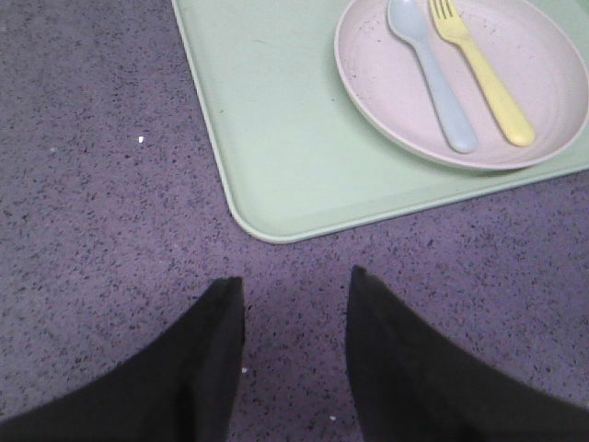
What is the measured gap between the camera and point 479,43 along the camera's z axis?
0.391 m

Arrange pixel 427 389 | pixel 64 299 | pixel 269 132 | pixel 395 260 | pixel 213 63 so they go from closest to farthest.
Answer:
pixel 427 389, pixel 64 299, pixel 395 260, pixel 269 132, pixel 213 63

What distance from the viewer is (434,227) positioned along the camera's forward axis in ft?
1.011

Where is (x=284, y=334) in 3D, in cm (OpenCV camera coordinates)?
(-0.6, 7.9, 26.6)

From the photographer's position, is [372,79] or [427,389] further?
[372,79]

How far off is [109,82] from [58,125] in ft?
0.164

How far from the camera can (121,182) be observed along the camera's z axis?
30.2cm

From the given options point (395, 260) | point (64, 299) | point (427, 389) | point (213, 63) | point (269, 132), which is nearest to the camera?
point (427, 389)

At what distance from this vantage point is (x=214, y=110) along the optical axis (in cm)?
33.5

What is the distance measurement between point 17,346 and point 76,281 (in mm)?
45

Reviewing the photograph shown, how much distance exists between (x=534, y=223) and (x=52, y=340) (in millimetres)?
315

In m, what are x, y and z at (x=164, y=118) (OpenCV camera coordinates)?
(-0.095, -0.060, 0.330)

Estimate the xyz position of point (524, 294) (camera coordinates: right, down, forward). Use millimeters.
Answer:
(147, 60, 292)

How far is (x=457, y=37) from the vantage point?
386 millimetres

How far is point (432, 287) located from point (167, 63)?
257 millimetres

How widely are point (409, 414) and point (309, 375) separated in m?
0.196

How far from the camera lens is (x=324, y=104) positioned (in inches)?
13.69

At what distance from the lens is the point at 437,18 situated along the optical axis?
0.395m

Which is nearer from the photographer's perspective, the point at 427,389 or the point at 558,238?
the point at 427,389

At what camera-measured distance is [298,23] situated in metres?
0.386

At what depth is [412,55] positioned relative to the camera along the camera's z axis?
0.374 metres

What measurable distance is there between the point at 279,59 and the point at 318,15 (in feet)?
0.210

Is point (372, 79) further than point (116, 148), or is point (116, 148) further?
point (372, 79)
